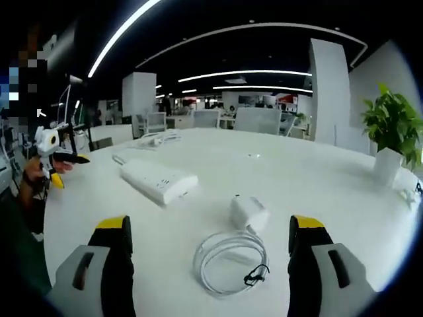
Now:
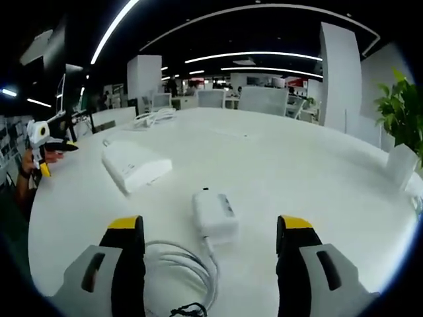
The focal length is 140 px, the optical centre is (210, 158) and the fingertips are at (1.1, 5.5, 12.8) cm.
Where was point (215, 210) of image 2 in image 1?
[252, 207]
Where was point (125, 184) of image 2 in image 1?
[163, 197]
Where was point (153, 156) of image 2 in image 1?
[178, 172]
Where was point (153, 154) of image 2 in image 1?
[177, 171]
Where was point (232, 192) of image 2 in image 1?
[258, 196]
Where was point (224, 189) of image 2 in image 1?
[251, 194]
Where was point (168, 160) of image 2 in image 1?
[195, 176]
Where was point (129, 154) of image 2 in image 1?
[154, 171]
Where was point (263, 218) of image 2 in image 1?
[279, 217]
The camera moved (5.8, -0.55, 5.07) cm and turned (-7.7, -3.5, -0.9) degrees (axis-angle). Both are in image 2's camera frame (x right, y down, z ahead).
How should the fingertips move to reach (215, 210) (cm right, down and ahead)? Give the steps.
Same point in image 1: (252, 207)
Lens distortion: too large to triangulate
Depth by eye ~ 11.7 cm
Right of the camera ~ 0.4 cm
Down from the camera ~ 4.6 cm
Offset = (right, down, depth) - fingertips = (0.4, 4.6, 11.7) - (1.1, 5.5, 12.8) = (-0.7, -0.9, -1.1) cm
Between the fingers? yes
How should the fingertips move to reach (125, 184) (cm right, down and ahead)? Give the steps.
Same point in image 1: (163, 197)
Lens distortion: too large to triangulate
Depth by eye ~ 17.3 cm
Right of the camera ~ -12.4 cm
Down from the camera ~ 3.8 cm
Offset = (right, down, depth) - fingertips = (-12.4, 3.8, 17.3) - (1.1, 5.5, 12.8) = (-13.5, -1.7, 4.5) cm
Between the fingers? no
